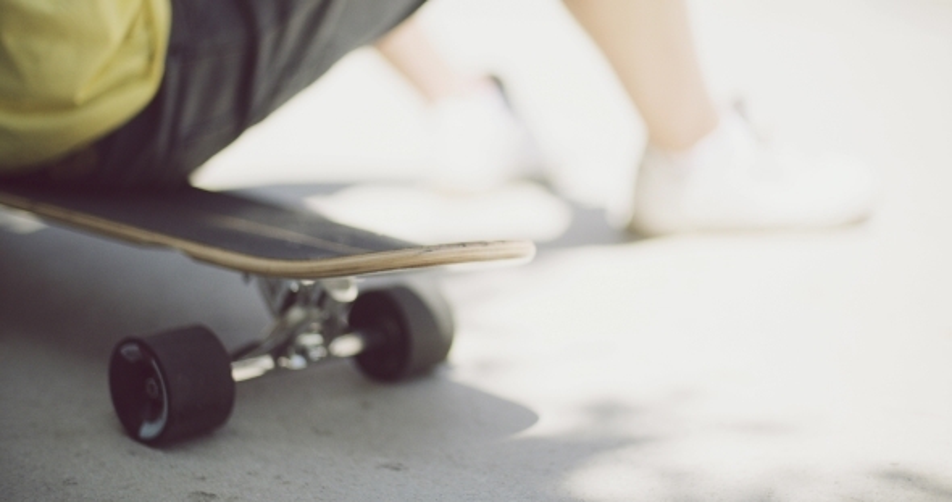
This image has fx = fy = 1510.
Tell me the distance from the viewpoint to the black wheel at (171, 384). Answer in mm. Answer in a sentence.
The black wheel at (171, 384) lies at roughly 940 mm from the camera.

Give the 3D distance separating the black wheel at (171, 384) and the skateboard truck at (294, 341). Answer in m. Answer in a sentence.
Taking depth into account, the black wheel at (171, 384) and the skateboard truck at (294, 341) are 0.120 m apart.

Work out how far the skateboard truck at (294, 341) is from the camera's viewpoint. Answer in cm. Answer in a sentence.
Looking through the camera, the skateboard truck at (294, 341) is about 103.9 cm away.

